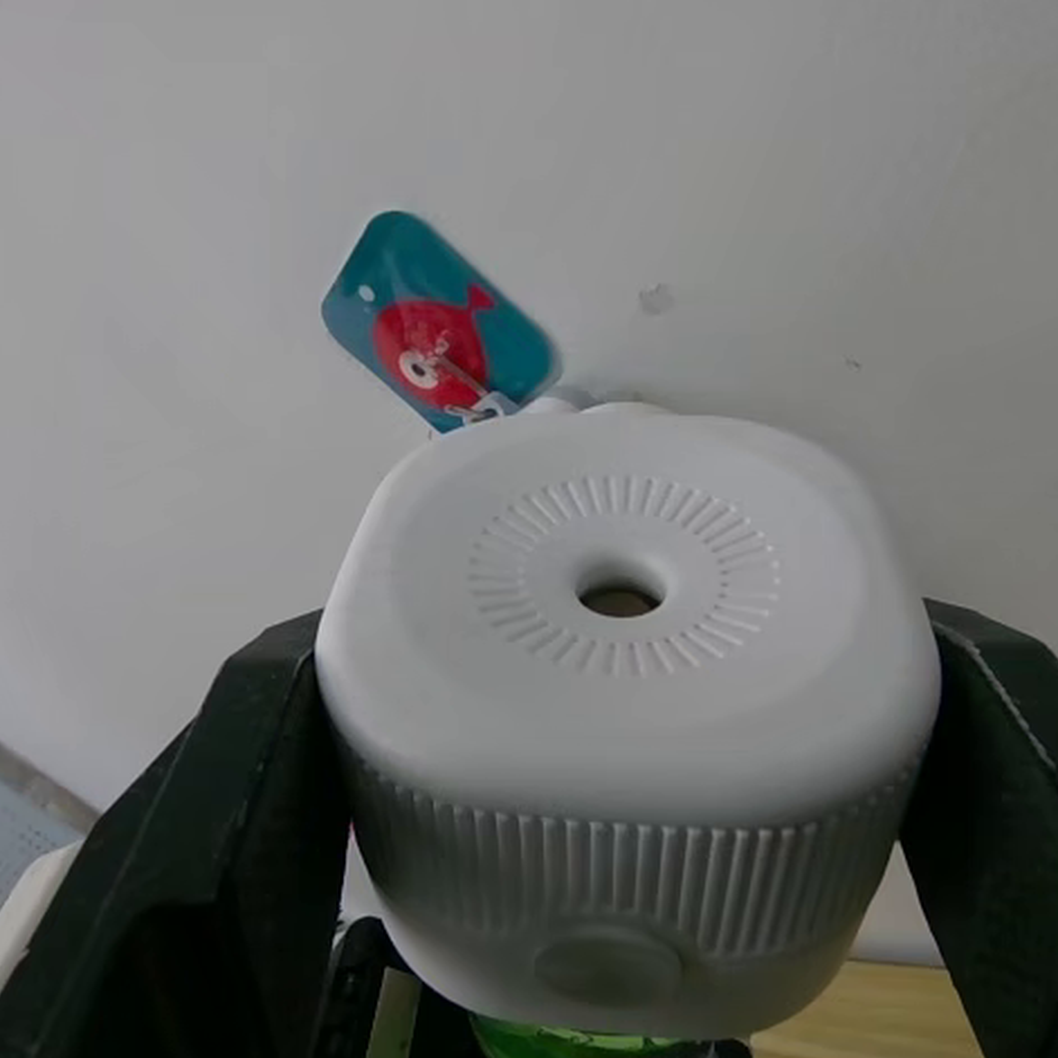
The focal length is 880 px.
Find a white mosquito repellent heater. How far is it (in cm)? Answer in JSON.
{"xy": [627, 663], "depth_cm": 7.3}
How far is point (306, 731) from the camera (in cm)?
7.4
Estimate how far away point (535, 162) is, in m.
0.247
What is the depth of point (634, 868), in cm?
6.9
